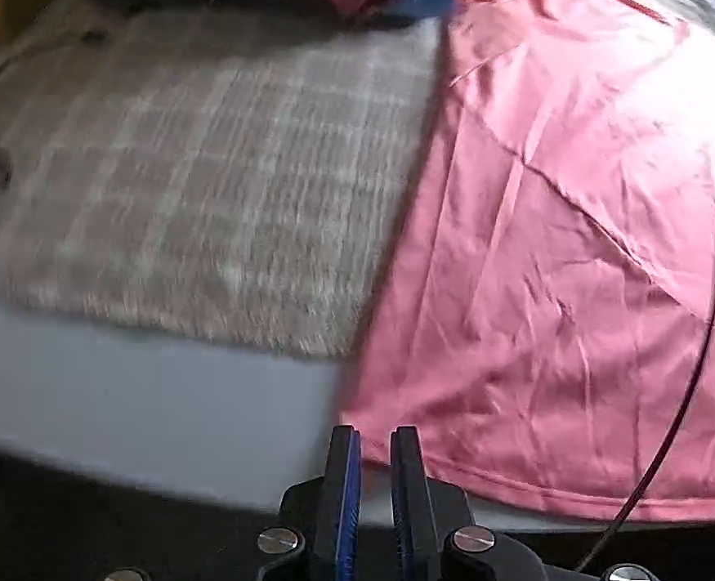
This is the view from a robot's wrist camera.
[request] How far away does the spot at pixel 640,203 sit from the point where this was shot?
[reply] 34.6 centimetres
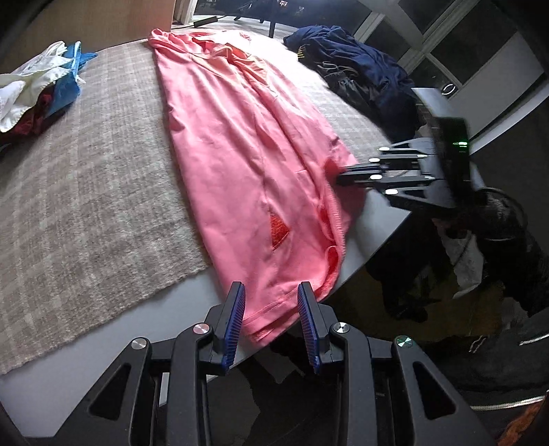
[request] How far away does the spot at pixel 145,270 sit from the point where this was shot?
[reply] 15.3 centimetres
